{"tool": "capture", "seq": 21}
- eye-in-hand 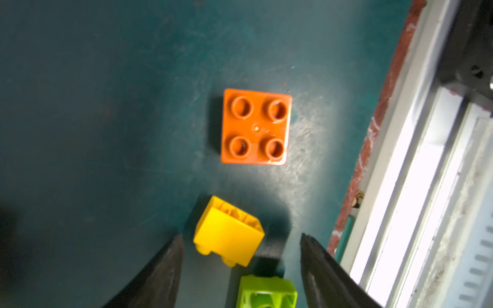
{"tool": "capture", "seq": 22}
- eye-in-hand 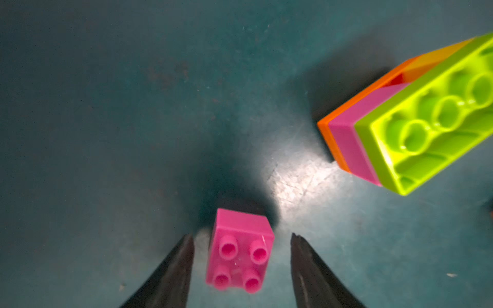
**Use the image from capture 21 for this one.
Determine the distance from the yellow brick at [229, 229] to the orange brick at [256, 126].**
~50 mm.

